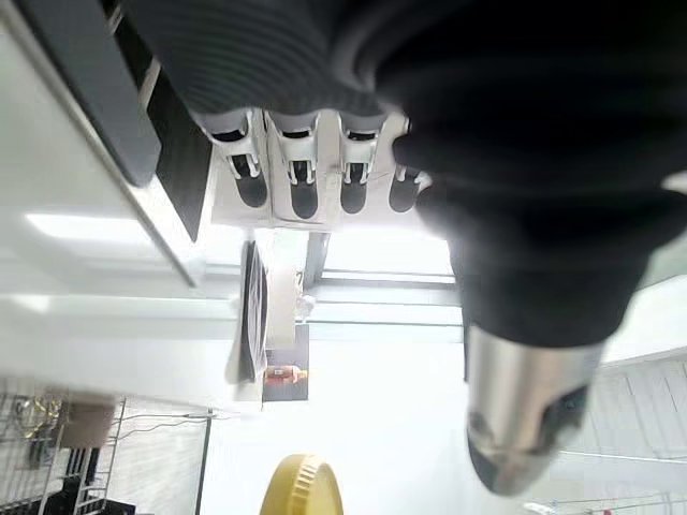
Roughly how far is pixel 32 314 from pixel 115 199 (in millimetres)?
46

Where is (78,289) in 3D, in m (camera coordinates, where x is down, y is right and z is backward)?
(0.004, -0.099, -0.125)

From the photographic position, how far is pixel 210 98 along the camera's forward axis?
0.266ft

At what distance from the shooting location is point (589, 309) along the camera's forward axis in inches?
2.34

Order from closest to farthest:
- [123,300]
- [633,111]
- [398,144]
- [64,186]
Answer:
[633,111] → [398,144] → [64,186] → [123,300]

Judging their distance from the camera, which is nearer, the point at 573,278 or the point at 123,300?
the point at 573,278

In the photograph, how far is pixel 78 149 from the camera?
0.086m

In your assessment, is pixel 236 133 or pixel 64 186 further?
pixel 236 133

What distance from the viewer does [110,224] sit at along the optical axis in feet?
0.393

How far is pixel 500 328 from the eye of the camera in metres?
0.067

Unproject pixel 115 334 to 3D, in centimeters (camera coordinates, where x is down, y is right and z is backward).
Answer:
(2.6, -10.5, -15.3)

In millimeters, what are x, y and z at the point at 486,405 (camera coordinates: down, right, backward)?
(30, 33, -80)

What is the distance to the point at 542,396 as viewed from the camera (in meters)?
0.073

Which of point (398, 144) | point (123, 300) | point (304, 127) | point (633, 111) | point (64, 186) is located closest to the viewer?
point (633, 111)

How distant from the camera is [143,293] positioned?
170 millimetres

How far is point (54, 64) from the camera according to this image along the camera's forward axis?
0.066m

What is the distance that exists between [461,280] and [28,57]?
0.312 feet

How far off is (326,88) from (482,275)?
51mm

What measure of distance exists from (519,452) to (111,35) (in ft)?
0.454

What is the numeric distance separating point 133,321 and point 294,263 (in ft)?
2.897

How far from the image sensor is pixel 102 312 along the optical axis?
0.464 feet
